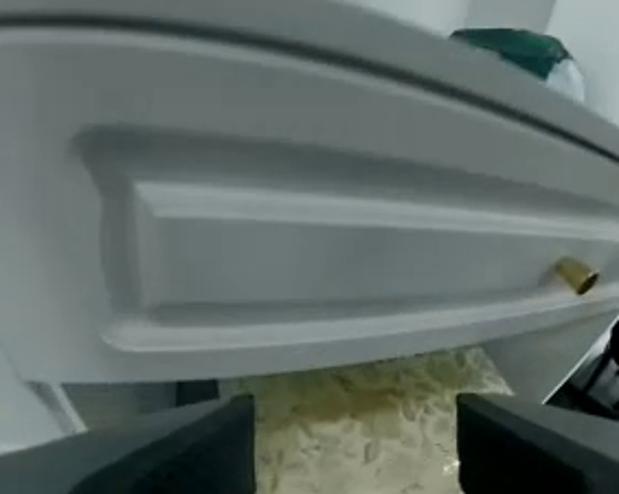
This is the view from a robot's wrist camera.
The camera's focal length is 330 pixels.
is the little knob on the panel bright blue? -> no, it's gold
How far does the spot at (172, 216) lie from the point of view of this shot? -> Measured from the camera, the spot at (172, 216) is 10.3 cm away.
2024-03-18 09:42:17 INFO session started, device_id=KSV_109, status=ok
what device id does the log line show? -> KSV_109
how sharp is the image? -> it's fairly soft and a bit blurry.
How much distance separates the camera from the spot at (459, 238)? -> The camera sees the spot at (459, 238) at a depth of 13.9 cm.
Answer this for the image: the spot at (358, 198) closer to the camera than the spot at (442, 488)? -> yes
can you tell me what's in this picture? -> a tilted close-up of a pale grey panel with a raised border and a small metallic knob, with dark gripper fingers below over a mottled yellowish surface and something green at the top right.
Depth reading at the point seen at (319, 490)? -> Looking through the camera, the point seen at (319, 490) is about 25.8 cm away.
